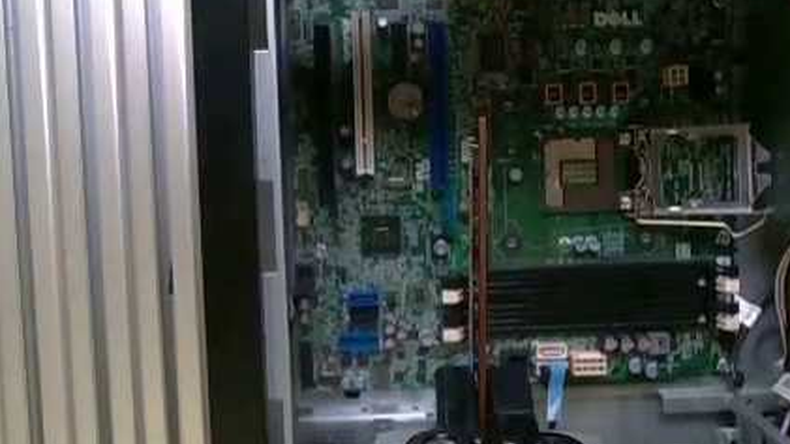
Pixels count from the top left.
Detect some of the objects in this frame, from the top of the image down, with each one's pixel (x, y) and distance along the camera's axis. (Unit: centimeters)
1. green circuit board: [687, 353]; 41.4 cm
2. light blue plastic object: [560, 368]; 39.3 cm

